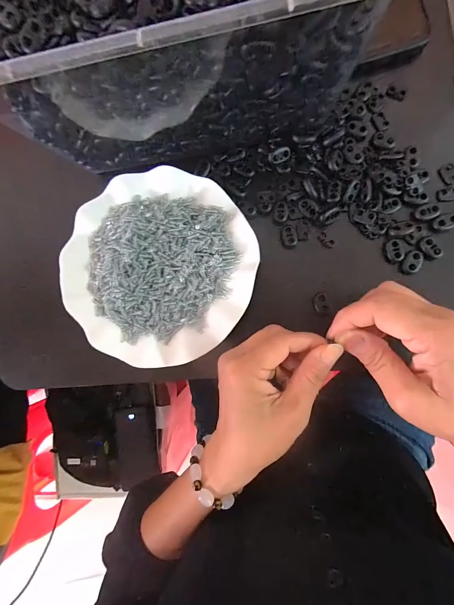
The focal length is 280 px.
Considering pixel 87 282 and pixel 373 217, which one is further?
pixel 87 282

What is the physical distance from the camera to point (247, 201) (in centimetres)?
27.5

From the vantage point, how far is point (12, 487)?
1.810 ft

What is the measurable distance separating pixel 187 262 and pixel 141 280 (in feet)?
0.154

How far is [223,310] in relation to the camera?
0.863 ft

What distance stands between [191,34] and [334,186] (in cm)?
16.7

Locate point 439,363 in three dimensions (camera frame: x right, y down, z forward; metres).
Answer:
(0.126, 0.036, 0.169)

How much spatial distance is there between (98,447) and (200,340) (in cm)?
45.0

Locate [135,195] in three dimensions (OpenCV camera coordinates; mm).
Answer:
(-90, -106, 280)

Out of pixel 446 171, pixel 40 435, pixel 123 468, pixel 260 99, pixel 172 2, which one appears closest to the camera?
pixel 172 2

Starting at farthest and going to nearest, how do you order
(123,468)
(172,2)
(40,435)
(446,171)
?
(40,435)
(123,468)
(446,171)
(172,2)

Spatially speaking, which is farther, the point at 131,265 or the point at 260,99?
the point at 131,265

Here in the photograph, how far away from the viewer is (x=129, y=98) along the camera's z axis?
0.657 feet

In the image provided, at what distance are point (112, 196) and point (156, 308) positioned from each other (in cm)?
12.1

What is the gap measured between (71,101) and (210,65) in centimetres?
10.0

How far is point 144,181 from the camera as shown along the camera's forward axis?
276 mm

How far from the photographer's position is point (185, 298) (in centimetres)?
26.9

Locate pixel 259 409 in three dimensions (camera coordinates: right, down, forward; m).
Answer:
(0.022, 0.075, 0.198)

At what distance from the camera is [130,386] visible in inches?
22.97

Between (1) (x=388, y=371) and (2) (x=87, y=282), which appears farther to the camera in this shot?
(2) (x=87, y=282)

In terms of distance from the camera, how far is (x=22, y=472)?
1.881 ft

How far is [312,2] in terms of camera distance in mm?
139

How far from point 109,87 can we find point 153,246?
11.6cm
